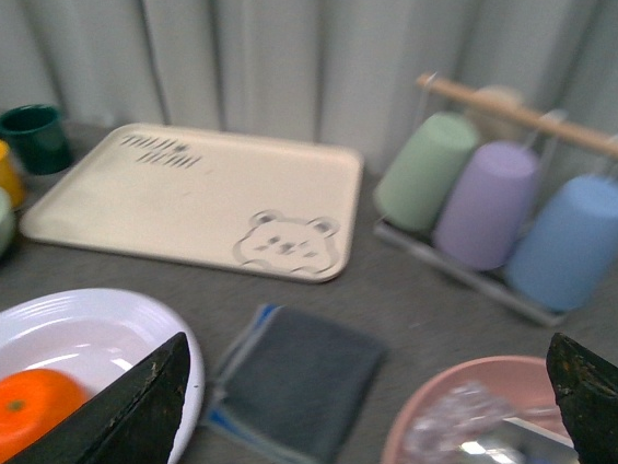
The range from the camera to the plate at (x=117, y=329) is 0.389 m.
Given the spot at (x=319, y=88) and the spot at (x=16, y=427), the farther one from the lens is the spot at (x=319, y=88).
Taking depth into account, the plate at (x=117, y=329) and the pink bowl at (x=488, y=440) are 0.312 m apart.
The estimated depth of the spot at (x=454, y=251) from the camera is 0.419 m.
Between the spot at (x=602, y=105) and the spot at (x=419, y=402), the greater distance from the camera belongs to the spot at (x=602, y=105).
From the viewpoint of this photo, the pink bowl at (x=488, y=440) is 0.264 m away.
